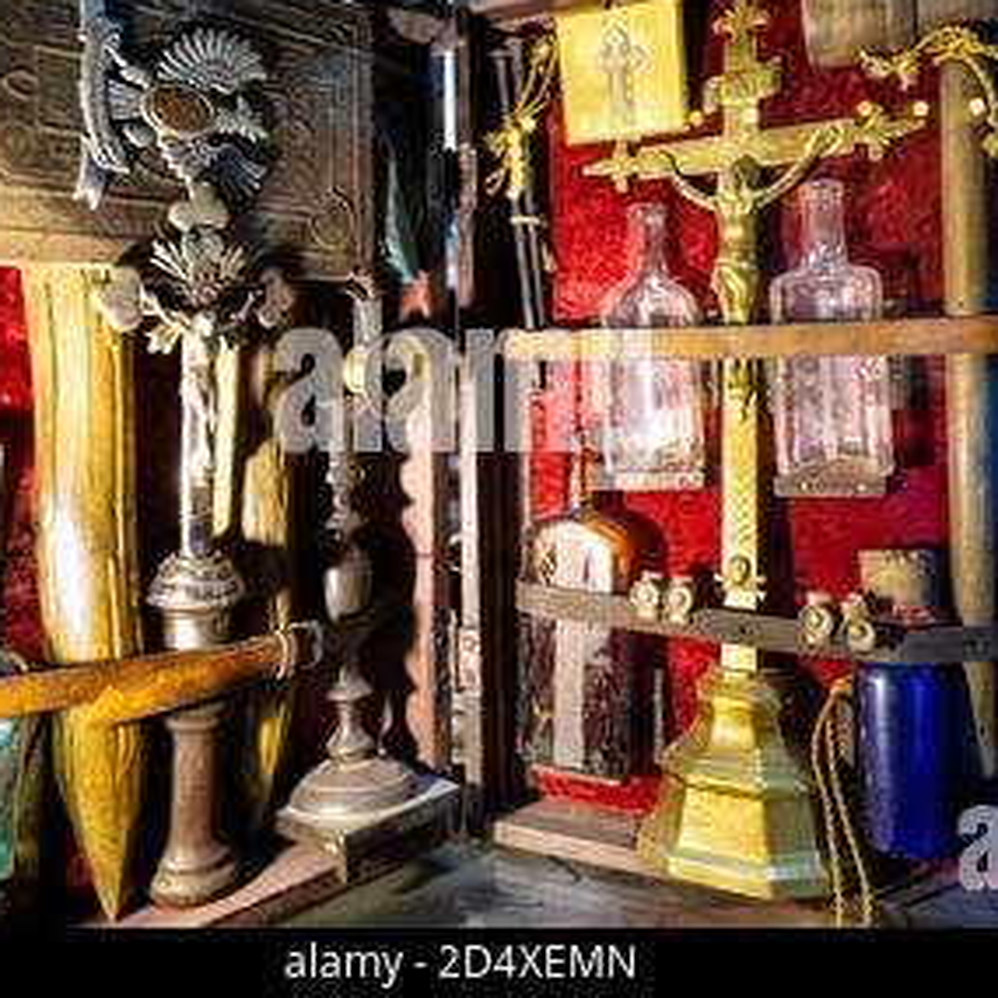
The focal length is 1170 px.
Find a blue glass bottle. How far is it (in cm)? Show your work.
Pixel: (908, 758)
Endpoints: (905, 667), (915, 859)
Size in pixels = sqrt((915 - 905)^2 + (859 - 667)^2) = 192 px
True size: about 8.5 cm
Distance = focal length * true size / size in pixels = 1170 * 8.5 / 192 = 51.8 cm
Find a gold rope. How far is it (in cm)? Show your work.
Pixel: (838, 810)
Endpoints: (831, 688), (863, 926)
Size in pixels = sqrt((863 - 831)^2 + (926 - 688)^2) = 240 px
True size: about 11.1 cm
Distance = focal length * true size / size in pixels = 1170 * 11.1 / 240 = 54.1 cm
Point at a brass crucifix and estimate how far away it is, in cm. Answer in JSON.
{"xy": [740, 702], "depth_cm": 54.7}
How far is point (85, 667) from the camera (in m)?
0.477
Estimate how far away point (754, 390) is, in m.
0.562
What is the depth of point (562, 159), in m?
0.622
